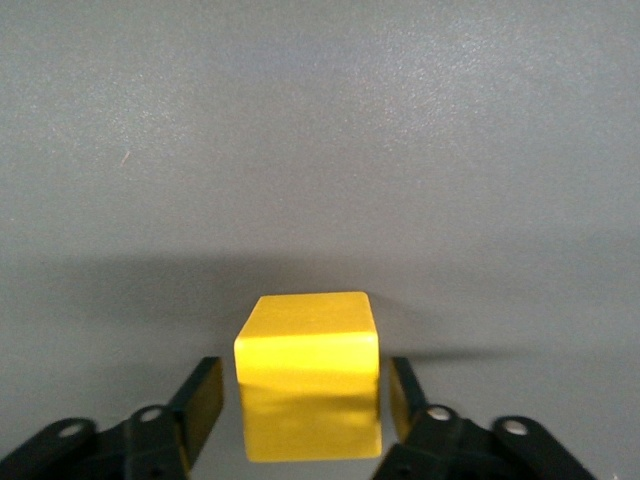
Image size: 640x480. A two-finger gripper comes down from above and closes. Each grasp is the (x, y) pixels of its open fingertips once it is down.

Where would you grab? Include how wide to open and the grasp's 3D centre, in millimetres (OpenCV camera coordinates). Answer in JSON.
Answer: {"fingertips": [[228, 363], [399, 360]], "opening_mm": 71, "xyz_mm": [-4, 50, 161]}

